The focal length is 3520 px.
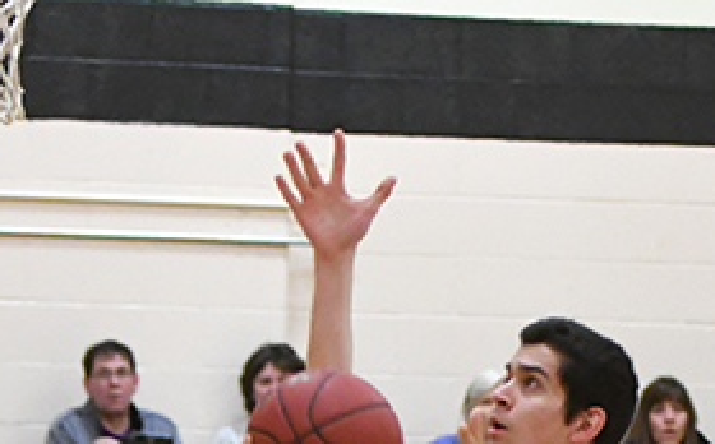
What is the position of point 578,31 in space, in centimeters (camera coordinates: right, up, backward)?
(105, 90, -1672)

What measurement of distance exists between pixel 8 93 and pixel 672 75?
610cm

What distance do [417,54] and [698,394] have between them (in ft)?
6.86

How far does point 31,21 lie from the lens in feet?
52.2

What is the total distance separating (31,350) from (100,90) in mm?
1225

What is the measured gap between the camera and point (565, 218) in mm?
16601

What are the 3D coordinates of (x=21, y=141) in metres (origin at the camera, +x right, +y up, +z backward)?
(-1.51, 0.36, -15.87)

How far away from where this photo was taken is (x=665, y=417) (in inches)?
603

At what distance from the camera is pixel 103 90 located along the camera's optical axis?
16.0m

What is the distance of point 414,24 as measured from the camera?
54.2 feet

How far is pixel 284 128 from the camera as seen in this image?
16.3 metres

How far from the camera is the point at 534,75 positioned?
16.7 m

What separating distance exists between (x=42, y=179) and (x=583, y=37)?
272 cm

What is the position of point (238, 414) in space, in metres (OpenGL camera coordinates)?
(-0.54, -0.87, -15.91)

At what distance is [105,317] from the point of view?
1583 centimetres

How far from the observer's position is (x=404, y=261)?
16.4 metres

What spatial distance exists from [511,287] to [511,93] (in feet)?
3.04

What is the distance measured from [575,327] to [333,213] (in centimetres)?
61
